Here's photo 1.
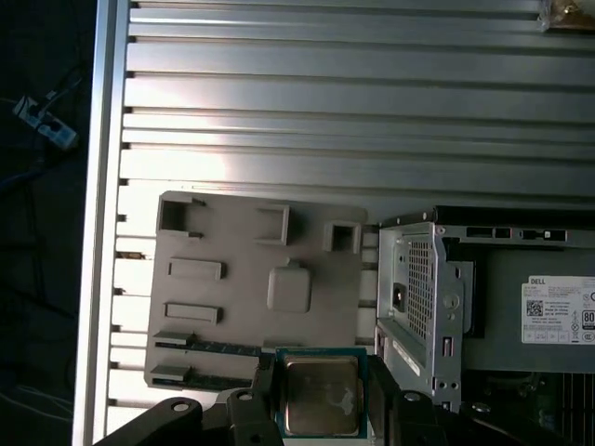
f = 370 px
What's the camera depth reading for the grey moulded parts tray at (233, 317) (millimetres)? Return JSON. {"result_mm": 385}
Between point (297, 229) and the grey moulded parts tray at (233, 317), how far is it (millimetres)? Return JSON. {"result_mm": 114}
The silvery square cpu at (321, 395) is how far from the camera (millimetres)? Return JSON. {"result_mm": 148}
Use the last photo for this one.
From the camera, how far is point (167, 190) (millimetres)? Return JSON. {"result_mm": 390}
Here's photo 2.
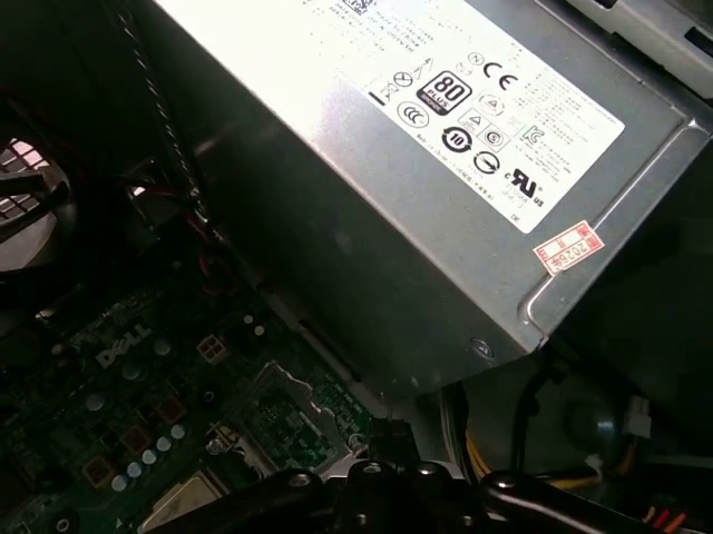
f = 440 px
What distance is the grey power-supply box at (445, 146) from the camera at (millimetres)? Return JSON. {"result_mm": 95}
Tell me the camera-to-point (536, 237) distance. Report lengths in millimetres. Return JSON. {"result_mm": 90}
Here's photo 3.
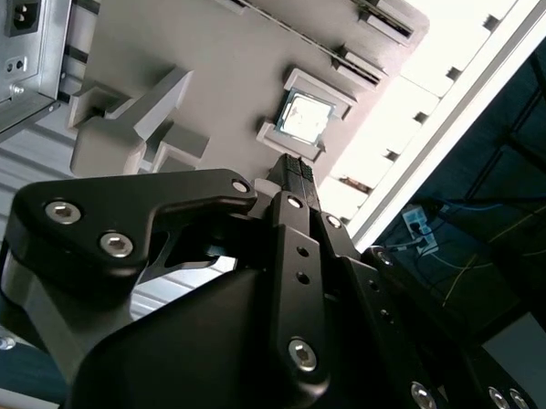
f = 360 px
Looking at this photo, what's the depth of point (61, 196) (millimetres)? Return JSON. {"result_mm": 75}
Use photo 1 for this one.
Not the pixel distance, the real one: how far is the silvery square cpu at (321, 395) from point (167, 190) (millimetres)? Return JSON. {"result_mm": 303}
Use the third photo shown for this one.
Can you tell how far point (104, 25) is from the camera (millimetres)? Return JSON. {"result_mm": 266}
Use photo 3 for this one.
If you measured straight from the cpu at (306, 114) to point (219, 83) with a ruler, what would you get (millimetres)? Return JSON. {"result_mm": 73}
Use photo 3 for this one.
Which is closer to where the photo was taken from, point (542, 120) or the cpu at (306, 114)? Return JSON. {"result": "cpu at (306, 114)"}
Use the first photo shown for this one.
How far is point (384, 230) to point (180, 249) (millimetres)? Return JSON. {"result_mm": 214}
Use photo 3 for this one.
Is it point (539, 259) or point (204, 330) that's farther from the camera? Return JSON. {"result": "point (539, 259)"}
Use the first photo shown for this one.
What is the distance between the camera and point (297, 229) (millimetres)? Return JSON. {"result_mm": 387}
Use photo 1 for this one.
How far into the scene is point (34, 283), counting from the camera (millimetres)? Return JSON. {"result_mm": 1235}
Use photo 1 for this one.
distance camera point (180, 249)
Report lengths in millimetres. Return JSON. {"result_mm": 388}
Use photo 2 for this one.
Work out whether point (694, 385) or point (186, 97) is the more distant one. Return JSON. {"result": "point (694, 385)"}
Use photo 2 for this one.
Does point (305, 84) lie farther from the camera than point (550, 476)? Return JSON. {"result": false}
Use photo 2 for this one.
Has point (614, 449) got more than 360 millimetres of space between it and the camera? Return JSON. {"result": false}
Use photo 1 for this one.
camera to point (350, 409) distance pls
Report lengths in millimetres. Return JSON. {"result_mm": 148}
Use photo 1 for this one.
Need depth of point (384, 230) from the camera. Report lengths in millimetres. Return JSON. {"result_mm": 382}
